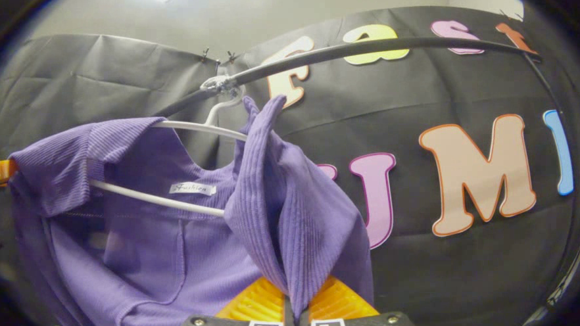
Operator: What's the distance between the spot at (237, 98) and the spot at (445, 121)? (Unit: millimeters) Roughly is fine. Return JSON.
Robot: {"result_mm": 505}
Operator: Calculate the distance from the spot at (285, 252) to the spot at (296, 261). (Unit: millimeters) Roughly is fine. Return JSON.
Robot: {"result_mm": 8}
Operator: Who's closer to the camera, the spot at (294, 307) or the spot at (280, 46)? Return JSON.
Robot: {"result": "spot at (294, 307)"}
